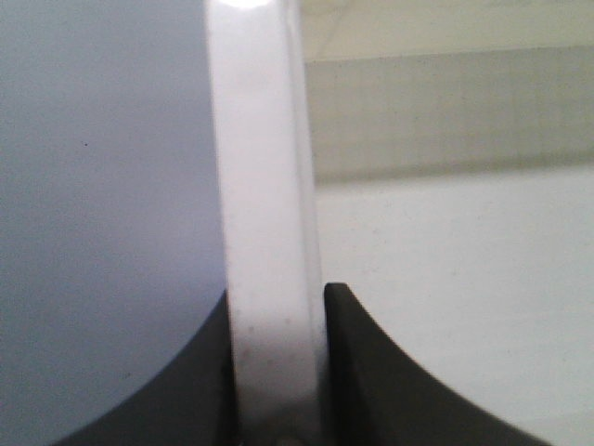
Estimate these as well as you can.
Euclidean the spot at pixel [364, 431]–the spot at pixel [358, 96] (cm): 26.5
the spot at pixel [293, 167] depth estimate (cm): 8.7
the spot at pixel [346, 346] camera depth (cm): 8.9
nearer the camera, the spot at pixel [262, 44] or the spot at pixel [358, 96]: spot at pixel [262, 44]
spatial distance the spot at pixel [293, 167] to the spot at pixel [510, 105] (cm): 28.6
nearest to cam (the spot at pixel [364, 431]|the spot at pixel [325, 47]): spot at pixel [364, 431]
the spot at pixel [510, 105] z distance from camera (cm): 32.0
